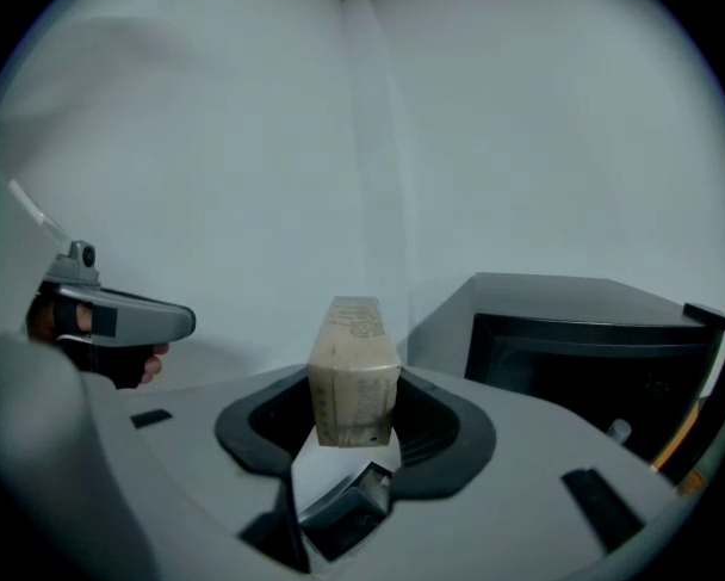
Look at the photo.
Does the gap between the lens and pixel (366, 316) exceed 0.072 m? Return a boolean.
true
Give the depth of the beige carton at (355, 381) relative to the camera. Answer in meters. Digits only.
0.084
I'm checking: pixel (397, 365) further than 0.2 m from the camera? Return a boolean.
false
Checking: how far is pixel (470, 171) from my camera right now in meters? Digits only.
0.381
